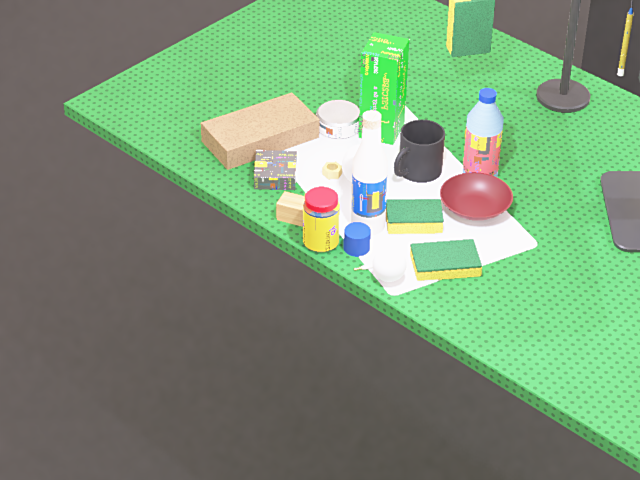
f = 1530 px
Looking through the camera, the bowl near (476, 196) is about 2.72 metres away.
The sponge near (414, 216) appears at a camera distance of 2.63 metres.
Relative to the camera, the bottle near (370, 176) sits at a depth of 2.56 metres.
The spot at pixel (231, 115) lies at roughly 2.83 metres from the camera.
